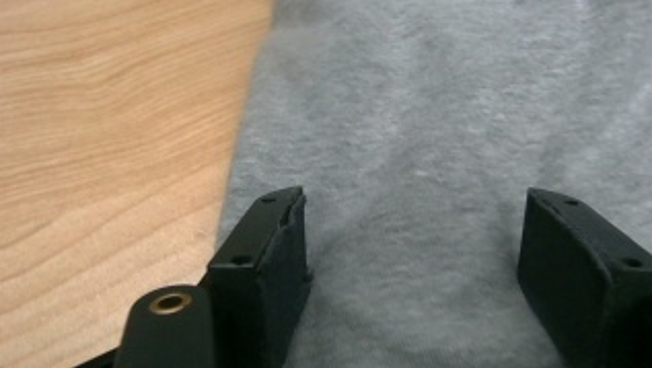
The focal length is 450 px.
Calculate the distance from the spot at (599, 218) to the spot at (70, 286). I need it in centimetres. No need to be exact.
approx. 12 cm
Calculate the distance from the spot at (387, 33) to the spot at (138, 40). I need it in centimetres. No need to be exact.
approx. 9 cm
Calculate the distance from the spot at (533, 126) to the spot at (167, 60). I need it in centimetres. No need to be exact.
approx. 12 cm
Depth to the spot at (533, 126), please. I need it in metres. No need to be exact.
approx. 0.11 m
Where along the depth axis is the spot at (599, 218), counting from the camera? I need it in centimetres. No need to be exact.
approx. 8 cm
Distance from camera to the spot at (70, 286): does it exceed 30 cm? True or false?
false
